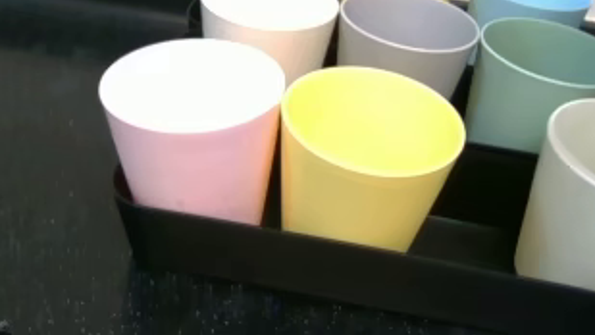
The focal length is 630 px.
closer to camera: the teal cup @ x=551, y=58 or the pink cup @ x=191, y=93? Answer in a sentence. Of the teal cup @ x=551, y=58 and the pink cup @ x=191, y=93, the camera is closer to the pink cup.
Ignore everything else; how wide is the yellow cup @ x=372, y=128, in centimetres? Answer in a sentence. The estimated width of the yellow cup @ x=372, y=128 is 6.5 cm.
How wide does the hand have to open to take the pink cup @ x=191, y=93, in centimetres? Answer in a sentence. To fit around the pink cup @ x=191, y=93, the fingers should spread 6.9 cm.
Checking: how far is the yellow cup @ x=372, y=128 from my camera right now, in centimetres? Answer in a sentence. From the viewpoint of this photo, the yellow cup @ x=372, y=128 is 29.7 cm away.
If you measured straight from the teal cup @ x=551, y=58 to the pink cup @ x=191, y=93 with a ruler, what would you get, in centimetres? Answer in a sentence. Measured point to point, the teal cup @ x=551, y=58 and the pink cup @ x=191, y=93 are 20.7 cm apart.
